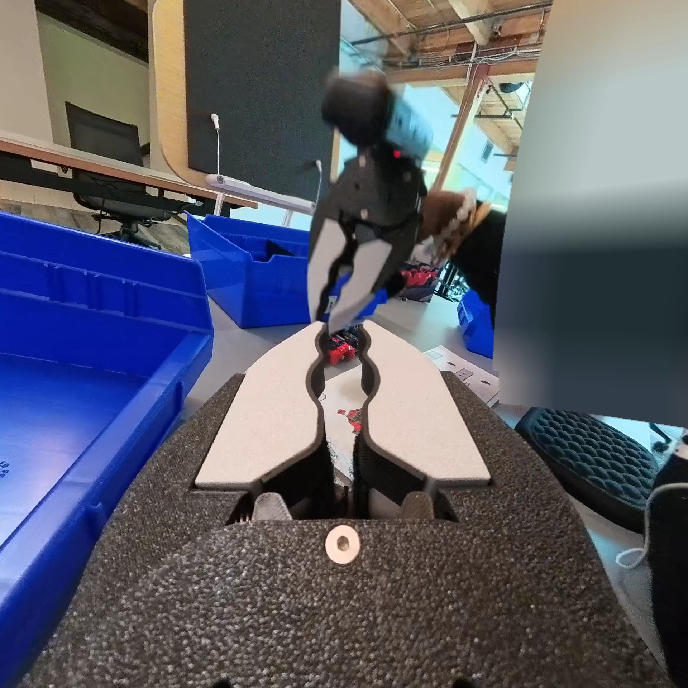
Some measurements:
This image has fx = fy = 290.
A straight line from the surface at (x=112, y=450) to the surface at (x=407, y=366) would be 129 millimetres long.
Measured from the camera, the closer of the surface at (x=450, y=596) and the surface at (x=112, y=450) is the surface at (x=450, y=596).
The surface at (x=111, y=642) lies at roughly 40 millimetres from the camera.
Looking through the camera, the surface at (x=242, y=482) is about 64 millimetres away.
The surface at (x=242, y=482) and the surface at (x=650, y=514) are 300 millimetres apart.
